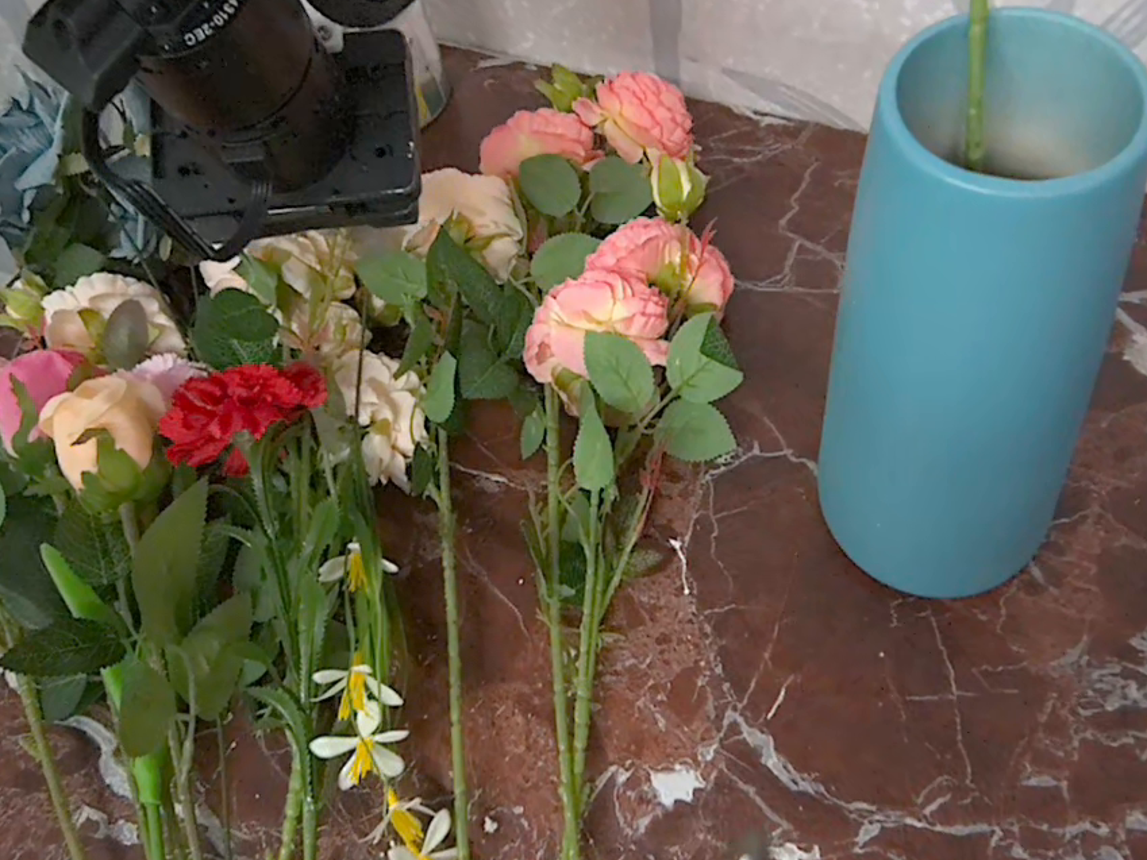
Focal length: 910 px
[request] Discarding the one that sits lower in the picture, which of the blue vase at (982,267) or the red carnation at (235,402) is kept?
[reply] the blue vase
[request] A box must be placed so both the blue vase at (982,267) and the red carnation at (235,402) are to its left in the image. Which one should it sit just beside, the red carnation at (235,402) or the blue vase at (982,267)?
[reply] the blue vase
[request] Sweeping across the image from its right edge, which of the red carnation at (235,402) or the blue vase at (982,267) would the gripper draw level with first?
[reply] the blue vase
